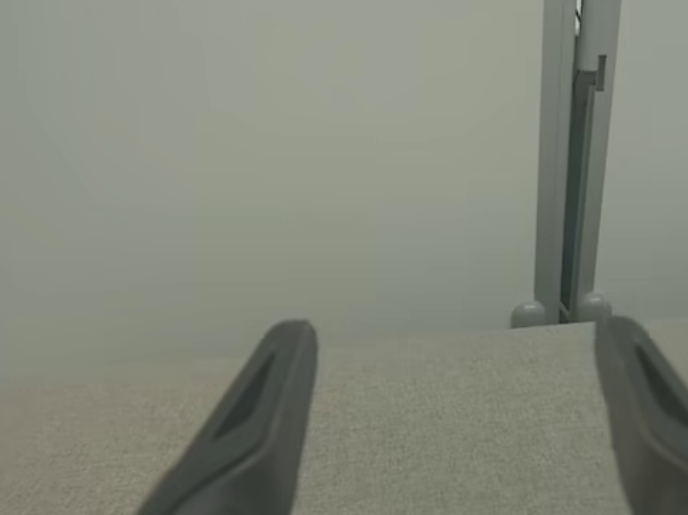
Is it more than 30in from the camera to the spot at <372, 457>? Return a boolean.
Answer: false
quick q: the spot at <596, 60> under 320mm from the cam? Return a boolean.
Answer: false
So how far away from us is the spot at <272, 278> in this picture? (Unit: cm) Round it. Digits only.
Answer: 77
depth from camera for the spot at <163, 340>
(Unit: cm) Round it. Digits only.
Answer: 80
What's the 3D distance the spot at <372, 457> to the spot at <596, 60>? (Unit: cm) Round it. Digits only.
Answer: 49
